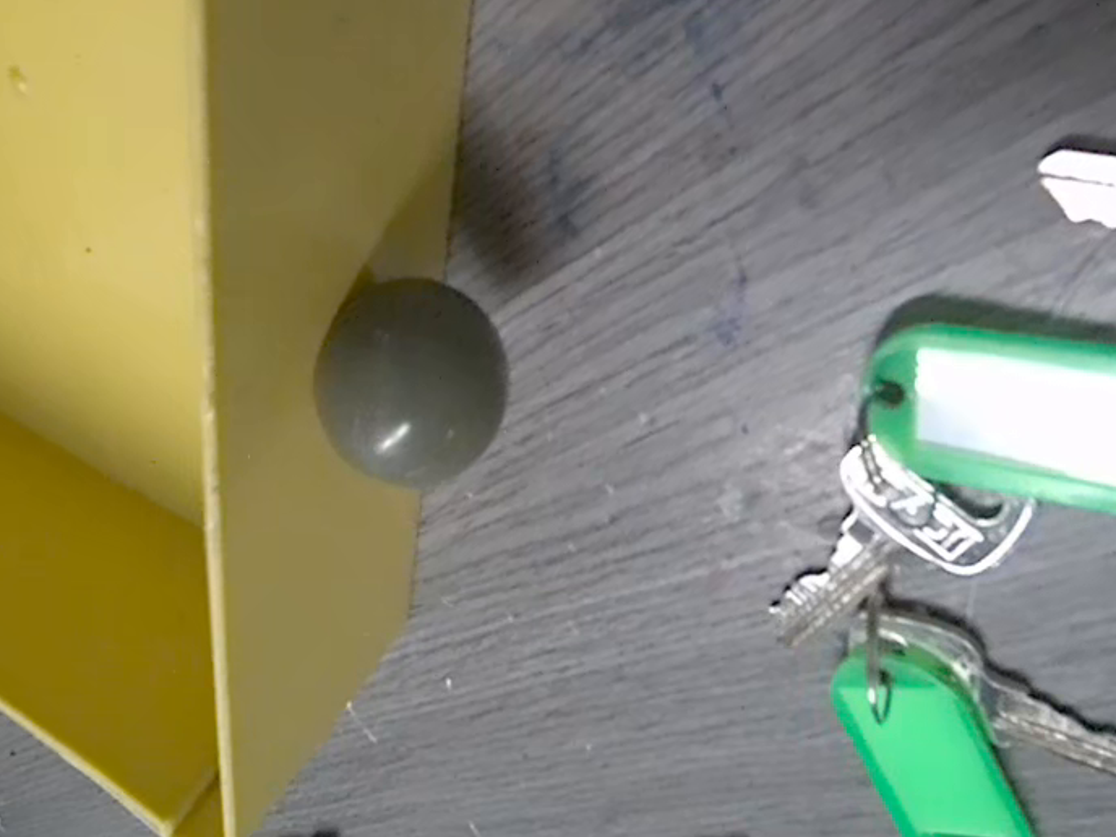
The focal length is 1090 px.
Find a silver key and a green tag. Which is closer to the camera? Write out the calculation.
Silver key: pixel (1029, 722), depth ≈ 16.6 cm
Green tag: pixel (1094, 425), depth ≈ 13.9 cm
Compare the depths: 13.9 < 16.6
Closer to the camera: green tag
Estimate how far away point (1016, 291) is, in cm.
13.9
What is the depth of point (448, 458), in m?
0.156
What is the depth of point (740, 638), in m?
0.191
